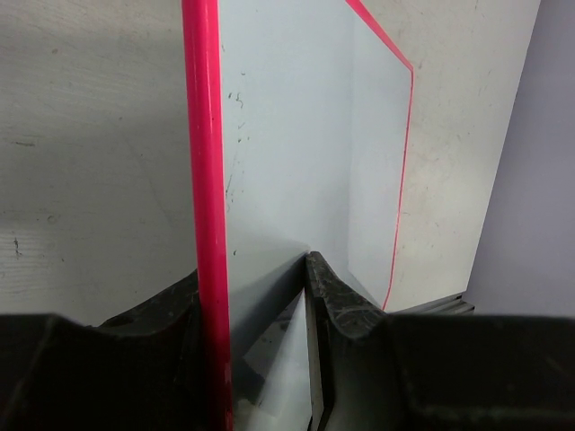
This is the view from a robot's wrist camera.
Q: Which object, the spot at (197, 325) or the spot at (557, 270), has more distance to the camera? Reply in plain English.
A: The spot at (557, 270), it's more distant.
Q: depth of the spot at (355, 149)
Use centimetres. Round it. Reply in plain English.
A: The camera is 21 centimetres from the spot at (355, 149).
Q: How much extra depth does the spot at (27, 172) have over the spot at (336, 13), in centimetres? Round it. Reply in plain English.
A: 3 centimetres, approximately.
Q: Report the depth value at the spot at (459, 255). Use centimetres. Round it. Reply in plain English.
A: It's about 68 centimetres away.
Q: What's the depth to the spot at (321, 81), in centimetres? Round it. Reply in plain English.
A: I'd estimate 15 centimetres.
